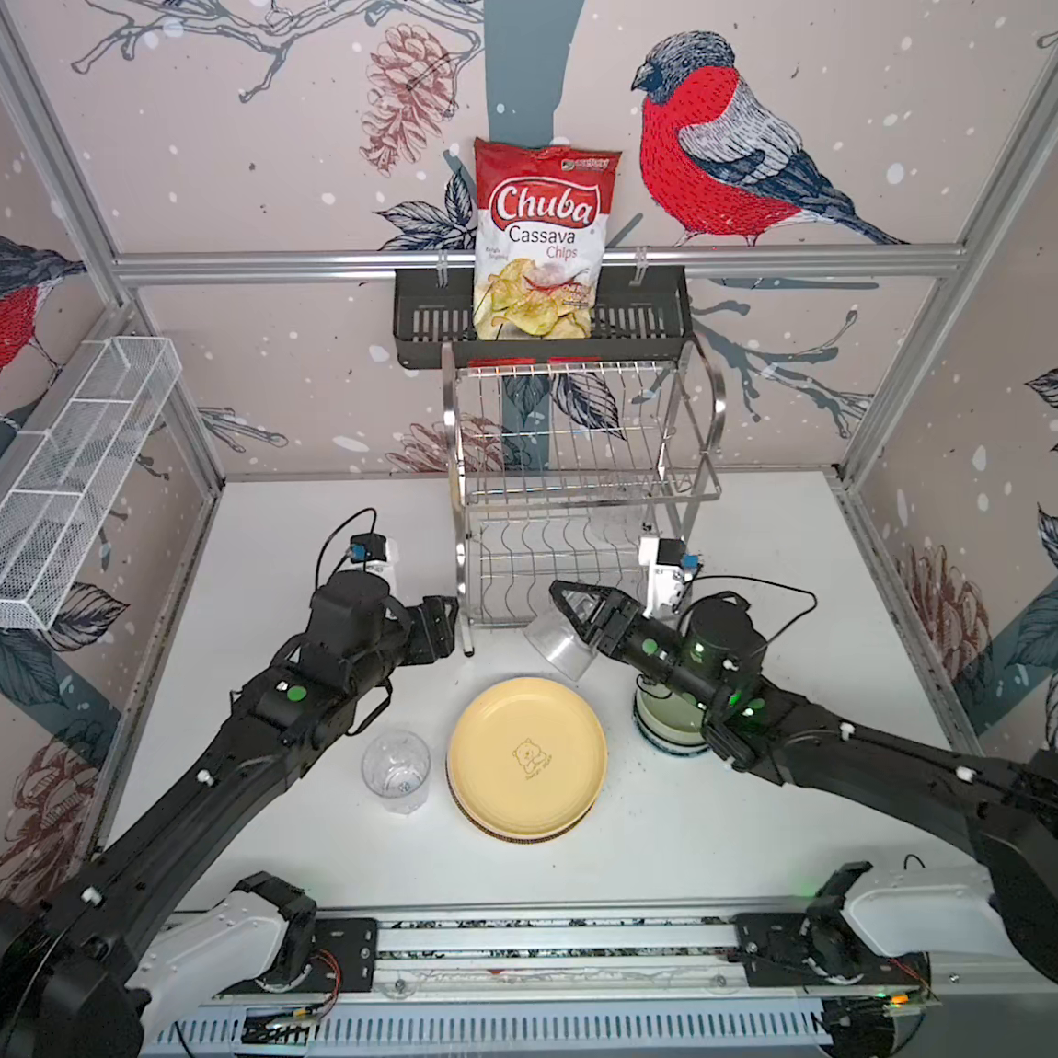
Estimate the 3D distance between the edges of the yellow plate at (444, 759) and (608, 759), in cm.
20.8
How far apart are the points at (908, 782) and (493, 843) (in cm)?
46.7
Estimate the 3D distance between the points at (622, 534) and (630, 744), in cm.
33.4
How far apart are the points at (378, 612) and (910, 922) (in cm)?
52.9
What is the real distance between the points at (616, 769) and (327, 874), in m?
0.386
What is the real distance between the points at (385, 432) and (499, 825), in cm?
70.7
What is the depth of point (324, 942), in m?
0.751
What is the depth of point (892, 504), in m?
1.154
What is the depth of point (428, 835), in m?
0.868
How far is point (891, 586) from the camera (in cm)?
113.7
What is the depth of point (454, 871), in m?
0.809
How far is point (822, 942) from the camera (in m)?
0.666
